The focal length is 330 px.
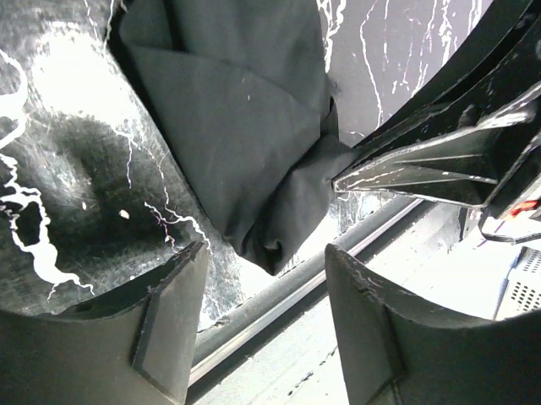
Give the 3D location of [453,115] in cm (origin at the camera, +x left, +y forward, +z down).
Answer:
(-7.5, 13.5, -3.8)

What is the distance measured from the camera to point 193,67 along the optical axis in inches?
5.08

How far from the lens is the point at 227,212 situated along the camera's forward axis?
0.522ft

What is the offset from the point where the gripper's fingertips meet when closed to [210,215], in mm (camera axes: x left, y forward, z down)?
(27, 7, -15)

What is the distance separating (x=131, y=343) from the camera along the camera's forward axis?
6.6cm

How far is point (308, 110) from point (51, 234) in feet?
0.412

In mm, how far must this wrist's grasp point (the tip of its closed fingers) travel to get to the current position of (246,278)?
46

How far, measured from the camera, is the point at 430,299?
0.400 m

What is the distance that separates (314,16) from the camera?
0.163 meters

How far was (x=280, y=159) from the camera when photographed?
165 mm

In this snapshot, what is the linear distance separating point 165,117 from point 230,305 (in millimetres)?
108

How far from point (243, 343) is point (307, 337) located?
0.175 ft

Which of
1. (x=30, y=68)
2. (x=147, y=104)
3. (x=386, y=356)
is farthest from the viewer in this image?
(x=147, y=104)

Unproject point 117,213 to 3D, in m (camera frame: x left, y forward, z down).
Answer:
(0.060, 0.129, 0.003)

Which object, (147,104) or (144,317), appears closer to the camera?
(144,317)

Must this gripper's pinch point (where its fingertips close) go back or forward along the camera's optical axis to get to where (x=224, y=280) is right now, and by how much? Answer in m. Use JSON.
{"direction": "forward", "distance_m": 0.027}

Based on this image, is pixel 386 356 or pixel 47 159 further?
pixel 47 159

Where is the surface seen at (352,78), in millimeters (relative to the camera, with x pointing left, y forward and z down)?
(-49, 196, -76)

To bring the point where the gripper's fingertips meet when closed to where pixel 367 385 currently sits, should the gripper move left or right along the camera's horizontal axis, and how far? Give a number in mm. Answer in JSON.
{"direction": "right", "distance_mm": 26}

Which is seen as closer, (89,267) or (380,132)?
(89,267)

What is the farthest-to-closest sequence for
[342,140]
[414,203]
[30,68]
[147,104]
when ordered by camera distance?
1. [414,203]
2. [342,140]
3. [147,104]
4. [30,68]

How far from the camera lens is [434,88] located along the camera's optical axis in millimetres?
148

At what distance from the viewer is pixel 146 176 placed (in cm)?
13.2

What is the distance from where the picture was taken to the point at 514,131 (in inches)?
5.27

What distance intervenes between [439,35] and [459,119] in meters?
0.155

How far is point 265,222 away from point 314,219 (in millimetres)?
30

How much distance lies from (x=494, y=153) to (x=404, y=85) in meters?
0.105
